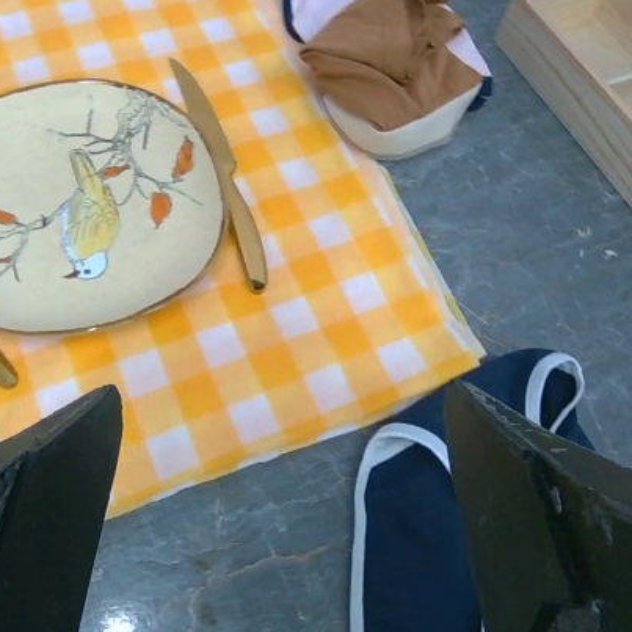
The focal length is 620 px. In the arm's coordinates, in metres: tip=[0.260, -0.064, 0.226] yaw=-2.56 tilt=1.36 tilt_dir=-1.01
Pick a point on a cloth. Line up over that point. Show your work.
Cloth: pixel (380, 58)
Spot straight below the gripper: (248, 536)
Offset right in the image ≈ 0.080 m
Offset up in the image ≈ 0.315 m
Image right, in the arm's axes = (cos(yaw), sin(yaw)) = (cos(-2.56), sin(-2.56)) = (-0.836, -0.549)
Image up, in the arm's axes = (-sin(yaw), cos(yaw)) = (0.549, -0.836)
Move = offset right * image right + offset up * image up = 0.080 * (-0.836, -0.549) + 0.315 * (0.549, -0.836) = (0.106, -0.307) m
Goal = tip + move = (0.260, -0.064) + (0.106, -0.307) = (0.366, -0.371) m
Length of the move = sqrt(0.106^2 + (-0.307)^2) = 0.325 m
Lined up before moving (within 0.02 m)? 0.325 >= 0.02, so no
